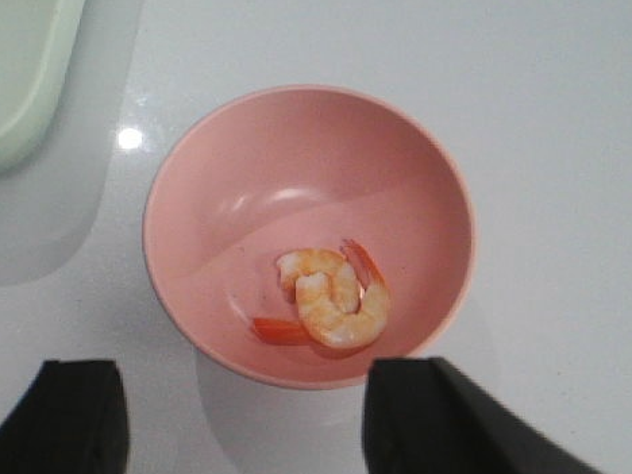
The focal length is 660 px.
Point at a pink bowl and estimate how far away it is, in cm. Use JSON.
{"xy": [292, 168], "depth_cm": 32.1}
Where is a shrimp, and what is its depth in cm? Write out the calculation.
Location: (336, 327)
Endpoints: (298, 275), (353, 348)
Size in the image = sqrt((353 - 298)**2 + (348 - 275)**2) = 91 px
True size ~ 4.1 cm
Depth = focal length * true size / size in the image = 660 * 4.1 / 91 = 29.7 cm
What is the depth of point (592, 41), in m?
0.372
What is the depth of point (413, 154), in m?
0.292
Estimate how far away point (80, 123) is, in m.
0.366
